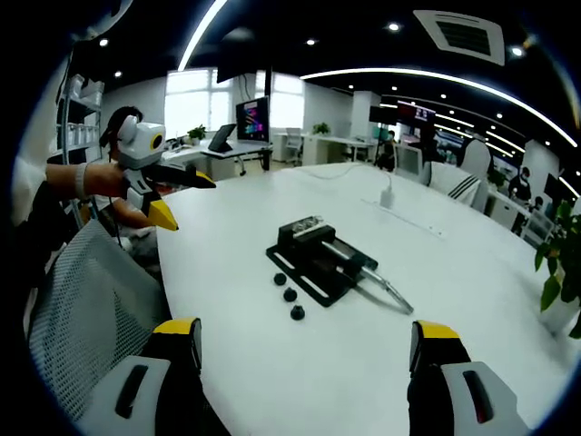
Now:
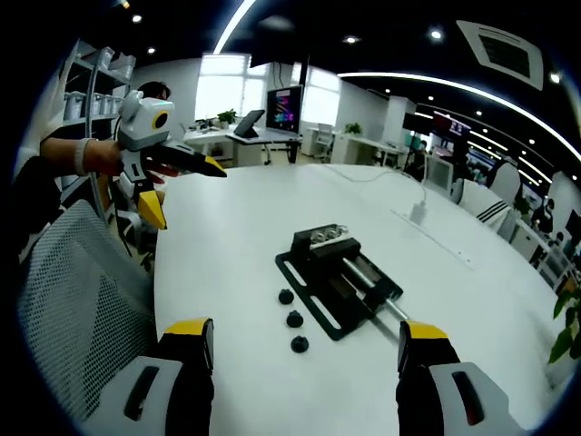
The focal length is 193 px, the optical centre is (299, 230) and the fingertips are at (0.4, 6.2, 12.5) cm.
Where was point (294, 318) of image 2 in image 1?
[289, 292]
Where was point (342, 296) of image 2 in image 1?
[325, 270]
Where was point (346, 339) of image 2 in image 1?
[335, 305]
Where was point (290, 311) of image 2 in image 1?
[284, 289]
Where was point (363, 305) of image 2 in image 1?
[345, 276]
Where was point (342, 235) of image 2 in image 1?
[319, 224]
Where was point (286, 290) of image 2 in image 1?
[279, 274]
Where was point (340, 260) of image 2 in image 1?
[320, 243]
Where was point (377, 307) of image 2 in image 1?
[356, 276]
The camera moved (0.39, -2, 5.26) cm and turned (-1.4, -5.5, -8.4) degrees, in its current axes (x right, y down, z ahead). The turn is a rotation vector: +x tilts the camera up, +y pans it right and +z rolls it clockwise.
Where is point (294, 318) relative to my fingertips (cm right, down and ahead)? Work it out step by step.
Match in image 1: (289, 292)
Lens distortion: too large to triangulate
Estimated depth ≈ 19.3 cm
Right of the camera ≈ -0.6 cm
Down from the camera ≈ 9.4 cm
Offset = (right, down, depth) - fingertips = (-0.6, 9.4, 19.3) - (0.4, 6.2, 12.5) = (-1.0, 3.2, 6.8) cm
Between the fingers? no
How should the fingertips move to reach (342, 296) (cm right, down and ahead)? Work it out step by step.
Match in image 1: (325, 270)
Lens distortion: too large to triangulate
Estimated depth ≈ 21.0 cm
Right of the camera ≈ 4.9 cm
Down from the camera ≈ 7.6 cm
Offset = (right, down, depth) - fingertips = (4.9, 7.6, 21.0) - (0.4, 6.2, 12.5) = (4.5, 1.4, 8.5) cm
Between the fingers? no
